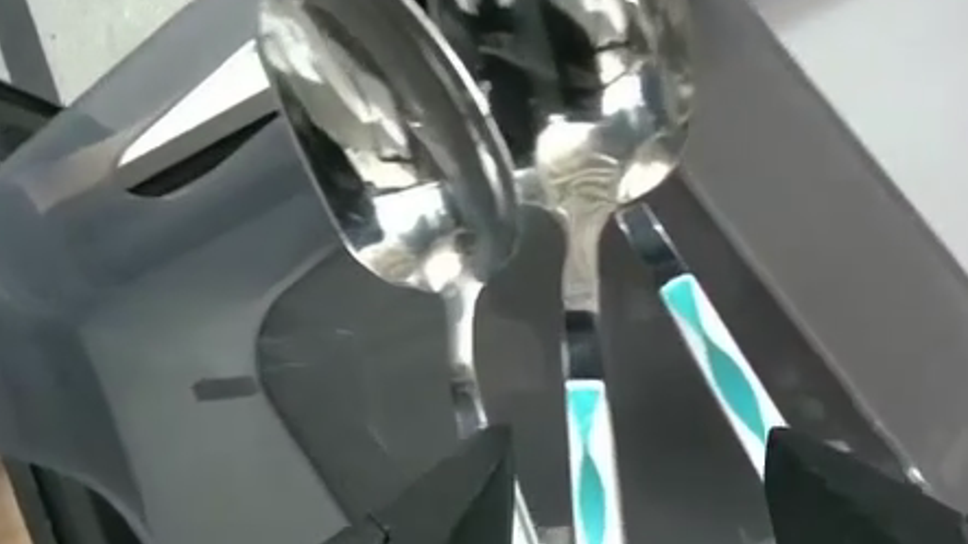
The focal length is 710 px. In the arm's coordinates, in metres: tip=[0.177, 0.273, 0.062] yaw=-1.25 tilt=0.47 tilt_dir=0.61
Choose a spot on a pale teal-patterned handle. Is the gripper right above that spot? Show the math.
Pale teal-patterned handle: pixel (599, 529)
Spot straight below the gripper: (659, 435)
Gap right in the picture ≈ -0.009 m
Gap up in the picture ≈ -0.015 m
Picture right, in the arm's axes = (cos(yaw), sin(yaw)) = (cos(-1.25), sin(-1.25)) = (0.315, -0.949)
Picture up, in the arm's axes = (-sin(yaw), cos(yaw)) = (0.949, 0.315)
Move = gap right × picture right + gap up × picture up = -0.009 × (0.315, -0.949) + (-0.015) × (0.949, 0.315) = (-0.017, 0.004) m
Goal = tip + move = (0.177, 0.273) + (-0.017, 0.004) = (0.160, 0.277) m
Distance to move = √((-0.017)² + 0.004²) = 0.017 m
Lined up (within 0.02 m)? 0.017 < 0.02, so yes
